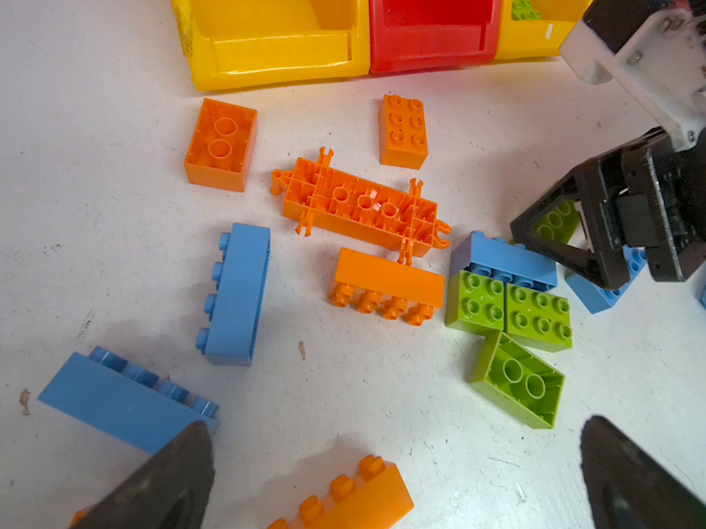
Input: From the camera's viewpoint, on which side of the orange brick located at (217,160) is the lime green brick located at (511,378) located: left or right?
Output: right
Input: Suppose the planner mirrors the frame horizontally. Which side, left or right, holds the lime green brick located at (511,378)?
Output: left
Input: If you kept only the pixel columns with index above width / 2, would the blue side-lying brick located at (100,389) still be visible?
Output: no
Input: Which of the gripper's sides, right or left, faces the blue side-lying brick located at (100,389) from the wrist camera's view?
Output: left
